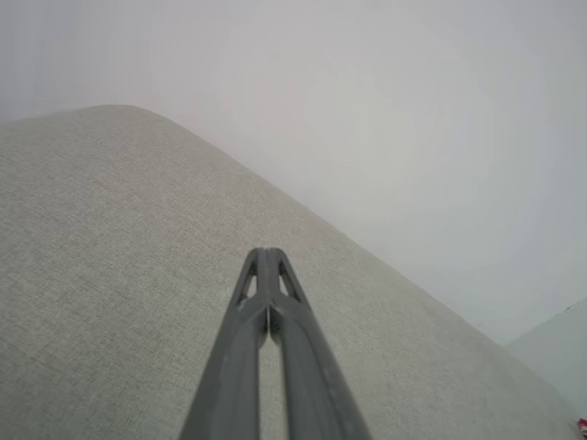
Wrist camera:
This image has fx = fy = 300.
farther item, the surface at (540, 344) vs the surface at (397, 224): The surface at (540, 344)
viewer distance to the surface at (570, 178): 62.4 cm
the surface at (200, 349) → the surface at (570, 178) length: 77.0 cm
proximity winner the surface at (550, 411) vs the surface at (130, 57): The surface at (550, 411)
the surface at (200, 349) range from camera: 20.0 cm
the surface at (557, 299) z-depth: 74.5 cm
